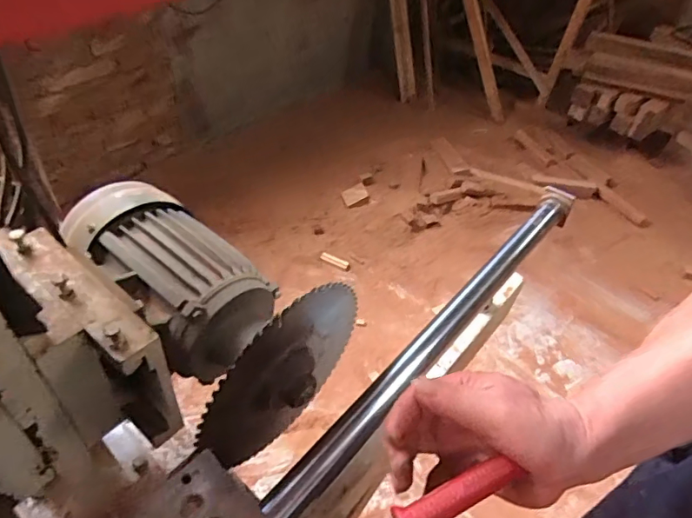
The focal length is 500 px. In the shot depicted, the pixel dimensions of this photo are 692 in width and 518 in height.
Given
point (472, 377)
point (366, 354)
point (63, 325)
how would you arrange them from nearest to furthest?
1. point (472, 377)
2. point (63, 325)
3. point (366, 354)

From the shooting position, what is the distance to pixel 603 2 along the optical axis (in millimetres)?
2033

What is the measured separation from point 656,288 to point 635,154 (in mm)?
673

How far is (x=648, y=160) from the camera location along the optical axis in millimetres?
2059

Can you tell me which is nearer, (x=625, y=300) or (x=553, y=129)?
(x=625, y=300)

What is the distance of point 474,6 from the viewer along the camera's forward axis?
2.181 m

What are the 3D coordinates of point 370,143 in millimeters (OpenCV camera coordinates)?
(105, -487, 2123)

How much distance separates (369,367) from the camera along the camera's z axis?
4.588 ft

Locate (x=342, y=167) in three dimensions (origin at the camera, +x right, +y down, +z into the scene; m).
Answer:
(-0.012, -0.358, 1.960)

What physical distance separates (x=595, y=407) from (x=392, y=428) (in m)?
0.133

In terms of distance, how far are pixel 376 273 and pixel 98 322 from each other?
121.4 cm

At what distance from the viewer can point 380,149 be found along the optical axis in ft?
6.850

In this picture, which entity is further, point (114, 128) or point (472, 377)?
point (114, 128)

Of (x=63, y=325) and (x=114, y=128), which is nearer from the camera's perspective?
(x=63, y=325)

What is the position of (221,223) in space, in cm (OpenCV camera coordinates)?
(-43.7, -12.3, 175.9)

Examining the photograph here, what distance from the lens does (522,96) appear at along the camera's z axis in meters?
2.287

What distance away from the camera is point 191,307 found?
0.529 metres

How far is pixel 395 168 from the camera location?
6.550 feet

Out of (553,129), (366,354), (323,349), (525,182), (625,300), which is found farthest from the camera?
(553,129)

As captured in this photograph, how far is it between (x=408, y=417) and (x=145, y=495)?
22.5 cm

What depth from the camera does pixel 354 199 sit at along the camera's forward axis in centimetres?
182.1

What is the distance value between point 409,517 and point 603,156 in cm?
209.6

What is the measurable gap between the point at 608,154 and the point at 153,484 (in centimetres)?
214.3
